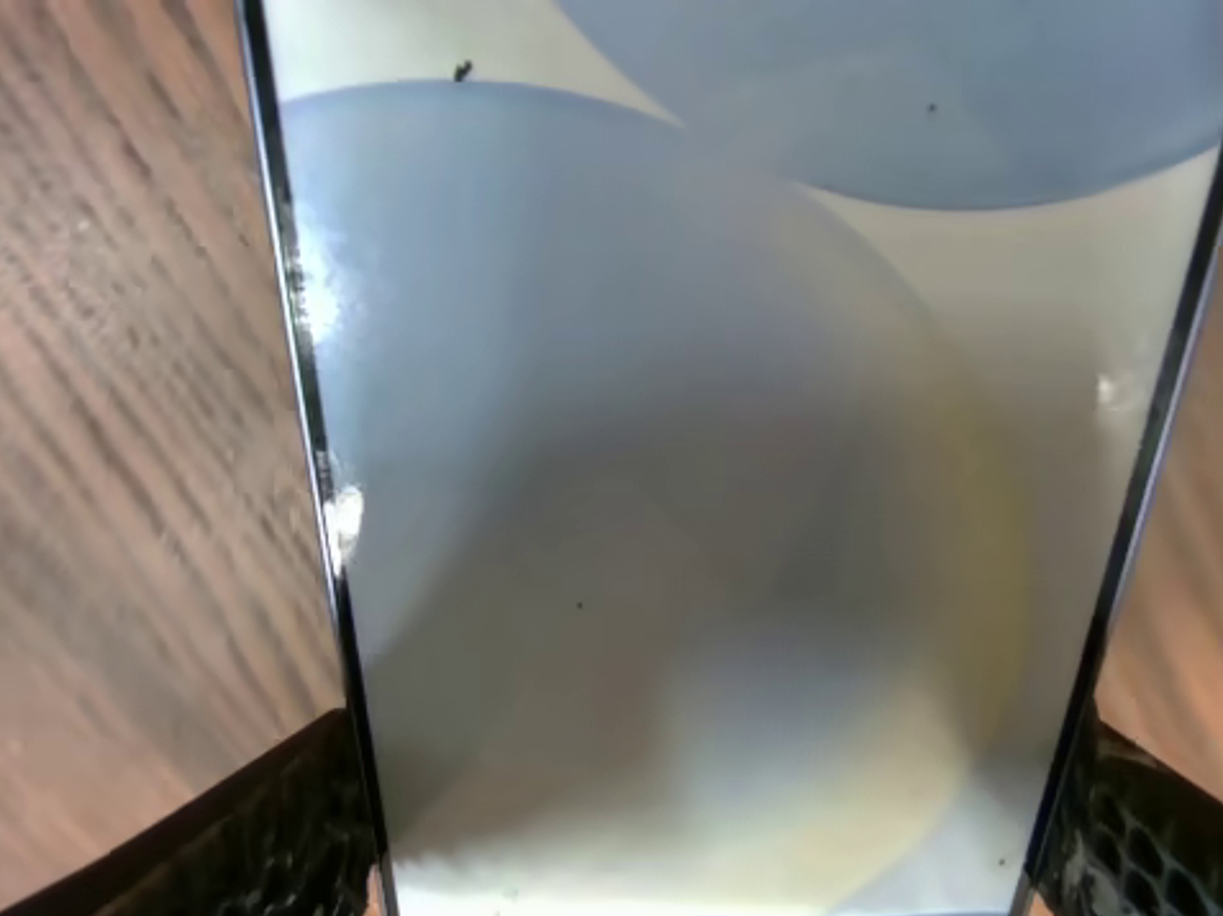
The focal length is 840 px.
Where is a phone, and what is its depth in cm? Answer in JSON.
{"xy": [752, 260], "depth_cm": 6.8}
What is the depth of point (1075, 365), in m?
0.072
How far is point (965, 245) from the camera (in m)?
0.068
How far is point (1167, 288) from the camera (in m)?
0.070
